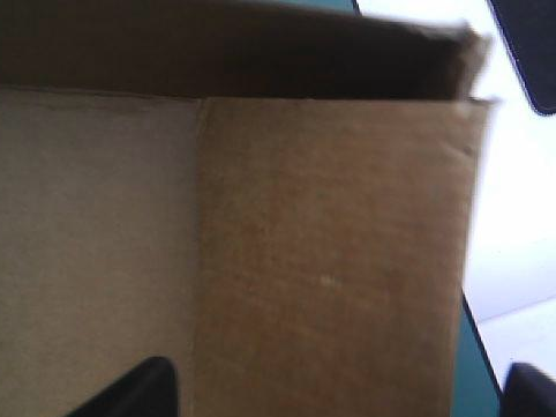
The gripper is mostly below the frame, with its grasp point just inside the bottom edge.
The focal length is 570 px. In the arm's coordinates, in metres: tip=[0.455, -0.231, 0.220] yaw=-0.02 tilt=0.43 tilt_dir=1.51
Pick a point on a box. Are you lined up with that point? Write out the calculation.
Box: pixel (130, 114)
Where the gripper would land: (328, 340)
Offset right in the picture ≈ -0.092 m
Offset up in the picture ≈ 0.102 m
Picture right, in the arm's axes = (cos(yaw), sin(yaw)) = (cos(-0.02), sin(-0.02)) = (1.000, -0.020)
Picture up, in the arm's axes = (-sin(yaw), cos(yaw)) = (0.020, 1.000)
Move = offset right × picture right + offset up × picture up = -0.092 × (1.000, -0.020) + 0.102 × (0.020, 1.000) = (-0.090, 0.104) m
New position = tip + move = (0.455, -0.231) + (-0.090, 0.104) = (0.365, -0.127) m
Distance to move = √((-0.090)² + 0.104²) = 0.138 m
Lined up (within 0.02 m)? 0.138 ≥ 0.02, so no
